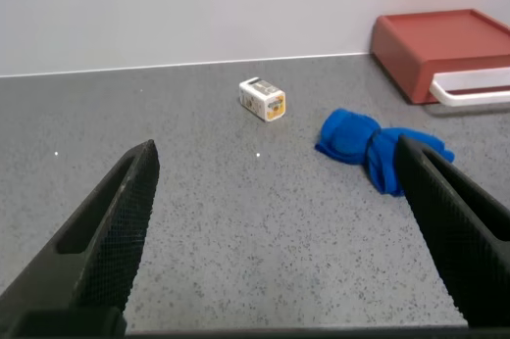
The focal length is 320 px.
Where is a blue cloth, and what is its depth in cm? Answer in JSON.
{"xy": [356, 142], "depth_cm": 40.5}
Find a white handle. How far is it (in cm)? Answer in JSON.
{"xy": [508, 75], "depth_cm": 48.3}
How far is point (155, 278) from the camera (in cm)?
32.0
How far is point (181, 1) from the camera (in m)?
0.629
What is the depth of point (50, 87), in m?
0.676
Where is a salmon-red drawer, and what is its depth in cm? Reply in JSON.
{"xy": [428, 44], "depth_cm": 52.9}
